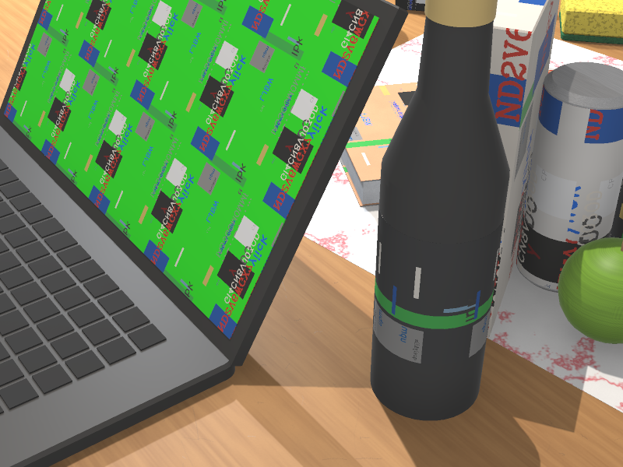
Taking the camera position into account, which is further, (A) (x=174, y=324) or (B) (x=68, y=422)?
(A) (x=174, y=324)

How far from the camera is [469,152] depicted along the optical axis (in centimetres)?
42.6

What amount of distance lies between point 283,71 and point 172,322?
0.156m

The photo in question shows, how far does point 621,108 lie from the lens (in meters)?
0.522

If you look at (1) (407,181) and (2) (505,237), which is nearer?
(1) (407,181)

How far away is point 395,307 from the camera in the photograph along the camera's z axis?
18.80 inches

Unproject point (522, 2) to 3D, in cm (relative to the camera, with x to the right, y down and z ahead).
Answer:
(10.5, -11.5, 48.4)

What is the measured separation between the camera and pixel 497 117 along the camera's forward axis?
0.485 m

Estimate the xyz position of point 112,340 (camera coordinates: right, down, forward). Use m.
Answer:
(-0.111, 0.060, 0.544)

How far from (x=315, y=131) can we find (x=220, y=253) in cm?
9.2

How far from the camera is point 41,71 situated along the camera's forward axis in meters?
0.711

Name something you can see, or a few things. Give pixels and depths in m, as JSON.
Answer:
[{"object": "can", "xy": [571, 169], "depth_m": 0.544}]

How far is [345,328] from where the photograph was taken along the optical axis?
57.1 centimetres

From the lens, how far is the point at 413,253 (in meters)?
0.452

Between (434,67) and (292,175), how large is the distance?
0.408 feet

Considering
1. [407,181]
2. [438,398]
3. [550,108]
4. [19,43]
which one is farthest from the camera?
[19,43]

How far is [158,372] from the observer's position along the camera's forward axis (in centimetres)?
52.3

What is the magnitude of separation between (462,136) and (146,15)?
0.933 feet
